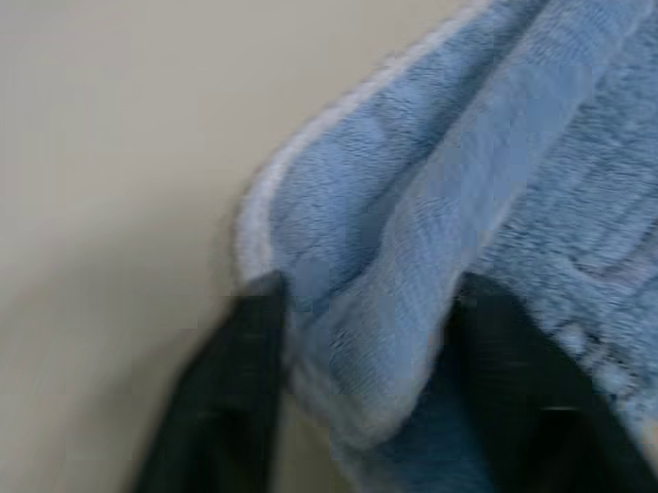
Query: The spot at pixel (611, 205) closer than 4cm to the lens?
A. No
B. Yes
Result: A
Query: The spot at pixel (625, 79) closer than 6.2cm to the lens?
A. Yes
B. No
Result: B
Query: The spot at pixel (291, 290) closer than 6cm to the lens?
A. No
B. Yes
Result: A
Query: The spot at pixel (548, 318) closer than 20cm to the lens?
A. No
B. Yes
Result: B
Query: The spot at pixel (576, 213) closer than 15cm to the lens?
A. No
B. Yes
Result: B
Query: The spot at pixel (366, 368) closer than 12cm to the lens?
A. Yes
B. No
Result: A
